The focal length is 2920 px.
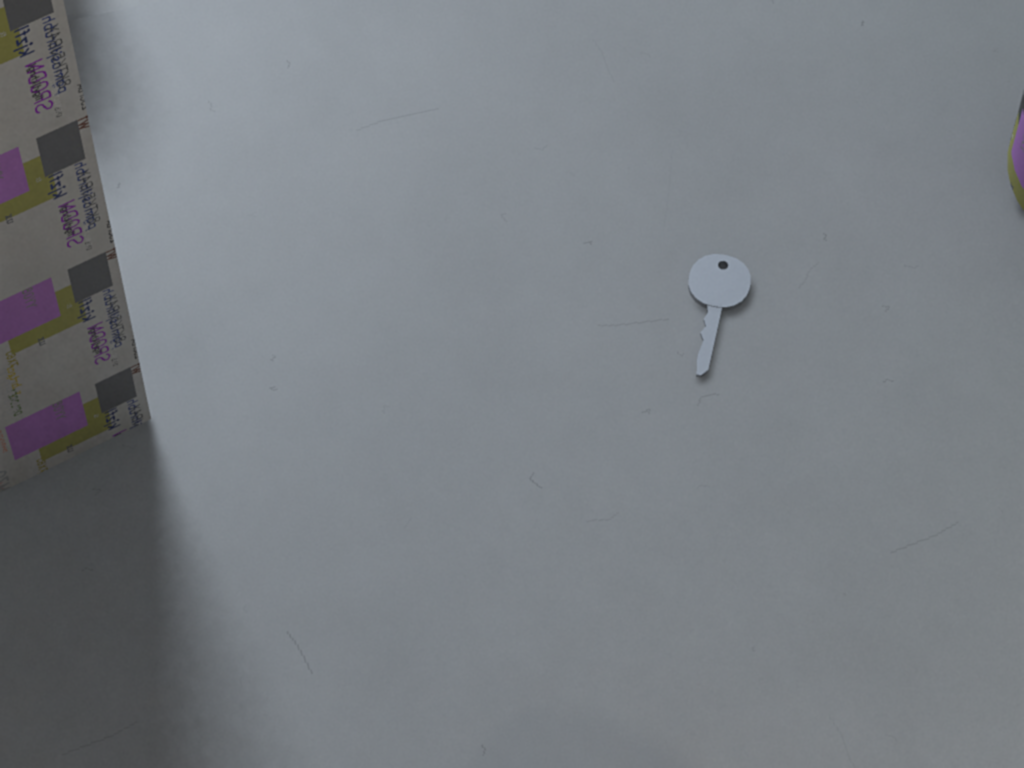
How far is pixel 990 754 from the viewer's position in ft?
3.350

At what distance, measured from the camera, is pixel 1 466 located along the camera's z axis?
1.056 meters

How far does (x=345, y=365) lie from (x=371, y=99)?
122 mm

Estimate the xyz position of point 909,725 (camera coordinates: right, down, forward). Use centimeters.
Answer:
(14.0, 12.0, 102.7)

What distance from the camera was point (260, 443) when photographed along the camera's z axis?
108.1cm

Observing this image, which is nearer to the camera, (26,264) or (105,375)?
(26,264)

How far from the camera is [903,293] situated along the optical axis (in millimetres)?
1115

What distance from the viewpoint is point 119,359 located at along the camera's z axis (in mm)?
1041

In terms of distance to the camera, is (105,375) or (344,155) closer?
(105,375)

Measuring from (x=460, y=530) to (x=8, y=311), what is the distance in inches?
7.43

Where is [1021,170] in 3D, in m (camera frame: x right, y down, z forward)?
(0.194, -0.081, 1.116)

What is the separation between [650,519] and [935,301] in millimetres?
145

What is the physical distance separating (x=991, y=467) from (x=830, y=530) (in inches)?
2.61

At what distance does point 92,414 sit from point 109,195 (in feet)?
0.370

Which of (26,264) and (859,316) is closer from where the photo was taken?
(26,264)

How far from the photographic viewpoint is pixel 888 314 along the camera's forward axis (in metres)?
1.110

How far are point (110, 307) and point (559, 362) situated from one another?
0.181 meters

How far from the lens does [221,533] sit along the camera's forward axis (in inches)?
41.84

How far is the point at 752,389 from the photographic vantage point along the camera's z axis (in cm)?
109.4

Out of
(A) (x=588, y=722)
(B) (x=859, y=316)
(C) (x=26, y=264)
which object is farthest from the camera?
(B) (x=859, y=316)

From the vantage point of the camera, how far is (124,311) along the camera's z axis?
1017 mm

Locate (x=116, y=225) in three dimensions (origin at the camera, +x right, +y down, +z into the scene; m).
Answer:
(-0.153, -0.061, 1.129)

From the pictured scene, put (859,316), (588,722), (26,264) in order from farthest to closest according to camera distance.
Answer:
(859,316)
(588,722)
(26,264)
